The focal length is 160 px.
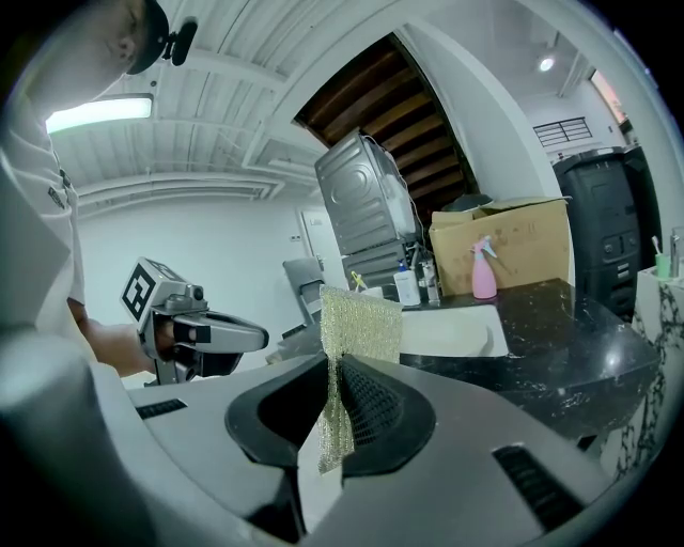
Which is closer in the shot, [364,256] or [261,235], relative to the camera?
[364,256]

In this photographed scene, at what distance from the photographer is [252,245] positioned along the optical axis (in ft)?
7.140

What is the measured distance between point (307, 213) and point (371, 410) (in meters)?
3.269

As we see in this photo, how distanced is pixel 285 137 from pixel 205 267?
1.820m

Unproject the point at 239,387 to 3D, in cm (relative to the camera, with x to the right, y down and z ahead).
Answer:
(-4.5, 5.1, 5.7)

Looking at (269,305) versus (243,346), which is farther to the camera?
(269,305)

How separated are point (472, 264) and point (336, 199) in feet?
3.275

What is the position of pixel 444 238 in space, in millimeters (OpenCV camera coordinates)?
(408, -133, 562)

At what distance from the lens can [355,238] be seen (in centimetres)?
114.0

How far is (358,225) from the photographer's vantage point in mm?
1099

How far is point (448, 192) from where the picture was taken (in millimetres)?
2013

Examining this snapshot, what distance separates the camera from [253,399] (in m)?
0.051

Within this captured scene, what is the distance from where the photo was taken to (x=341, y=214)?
3.833 ft

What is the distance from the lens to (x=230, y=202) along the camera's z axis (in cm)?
198.7

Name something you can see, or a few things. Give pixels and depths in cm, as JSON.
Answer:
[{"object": "scrubber", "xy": [359, 321], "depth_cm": 11.7}]

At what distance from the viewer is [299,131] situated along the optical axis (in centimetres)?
145.2

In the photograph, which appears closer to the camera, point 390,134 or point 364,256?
point 364,256

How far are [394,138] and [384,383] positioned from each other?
7.411 feet
